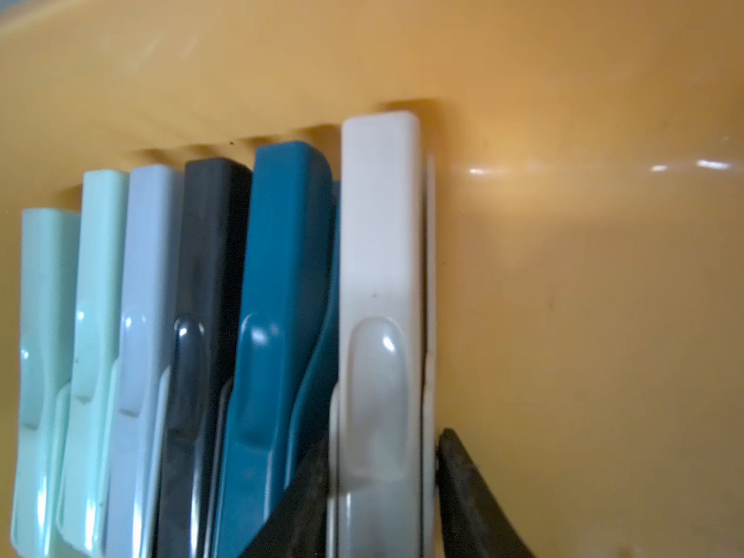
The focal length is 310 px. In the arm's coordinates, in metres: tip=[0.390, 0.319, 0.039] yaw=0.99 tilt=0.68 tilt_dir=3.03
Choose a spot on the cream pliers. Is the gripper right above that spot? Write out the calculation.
Cream pliers: at (377, 290)
Spot straight below the gripper: (389, 455)
Gap right in the picture ≈ 0.006 m (measured parallel to the ground, though from here the point appears left of the landing spot)
Gap up in the picture ≈ 0.044 m
Picture right, in the arm's axes = (cos(yaw), sin(yaw)) = (cos(0.99), sin(0.99)) = (0.549, 0.836)
Picture up, in the arm's axes = (-sin(yaw), cos(yaw)) = (-0.836, 0.549)
Move = gap right · picture right + gap up · picture up = 0.006 · (0.549, 0.836) + 0.044 · (-0.836, 0.549) = (-0.033, 0.029) m
Goal = tip + move = (0.390, 0.319) + (-0.033, 0.029) = (0.357, 0.348) m
Distance to move = √((-0.033)² + 0.029²) = 0.044 m
Lined up (within 0.02 m)? 0.044 ≥ 0.02, so no
